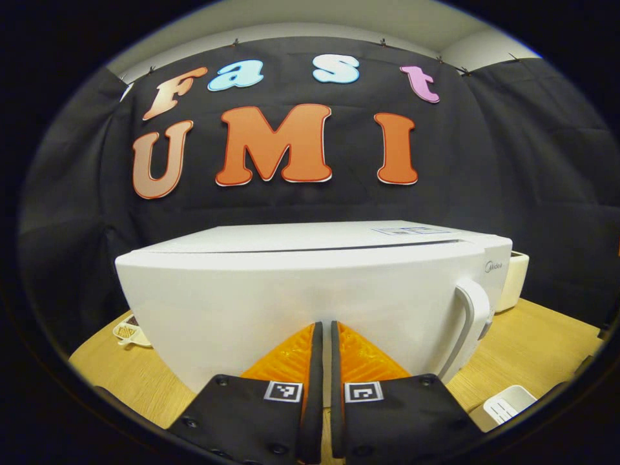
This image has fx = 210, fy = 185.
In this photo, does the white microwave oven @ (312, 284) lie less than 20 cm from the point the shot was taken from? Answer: yes
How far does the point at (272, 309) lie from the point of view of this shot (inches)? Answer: 5.2 in
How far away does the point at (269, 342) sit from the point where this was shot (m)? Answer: 0.132 m
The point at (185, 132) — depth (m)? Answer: 0.563 m
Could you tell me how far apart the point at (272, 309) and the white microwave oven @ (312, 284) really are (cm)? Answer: 3.5 cm
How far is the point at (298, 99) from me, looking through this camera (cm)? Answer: 59.4 cm
